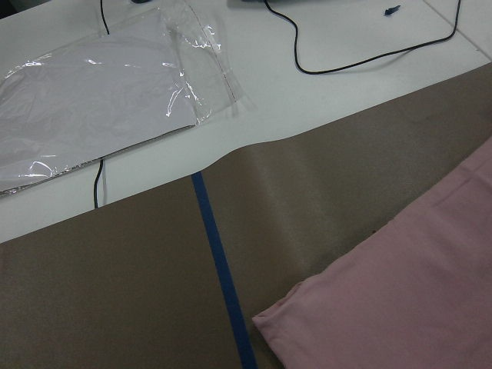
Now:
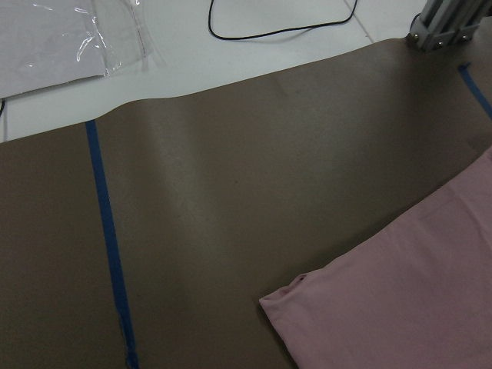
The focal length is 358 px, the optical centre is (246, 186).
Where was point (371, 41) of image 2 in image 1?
[486, 55]
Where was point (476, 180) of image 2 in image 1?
out of view
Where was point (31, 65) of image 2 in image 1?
[125, 123]
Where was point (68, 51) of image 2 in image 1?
[158, 105]
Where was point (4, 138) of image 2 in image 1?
[104, 197]
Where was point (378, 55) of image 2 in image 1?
out of view
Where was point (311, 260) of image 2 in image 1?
out of view
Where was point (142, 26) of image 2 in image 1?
[228, 72]
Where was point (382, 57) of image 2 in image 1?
out of view
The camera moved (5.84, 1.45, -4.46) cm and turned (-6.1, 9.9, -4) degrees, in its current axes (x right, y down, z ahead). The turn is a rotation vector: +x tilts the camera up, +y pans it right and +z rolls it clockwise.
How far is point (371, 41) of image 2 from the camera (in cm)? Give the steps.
Match in image 1: (486, 55)
Lens distortion: small
With the camera's turn undone = (486, 55) rotated by (6.1, -9.9, 4) degrees = (421, 39)
Parallax in x = 421 - 371 = 50 px
Pixels from centre = 421 - 246 = 175 px
Depth = (focal length × move right - pixels from centre × move ahead) / parallax = (358 × 5.84 - 175 × (-4.46)) / 50 = (2090.72 - (-780.5)) / 50 = 2871.22 / 50 = 57.4 cm
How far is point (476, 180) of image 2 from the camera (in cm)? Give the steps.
Match in image 1: out of view, so can't triangulate
Estimated depth ≈ 34.9 cm
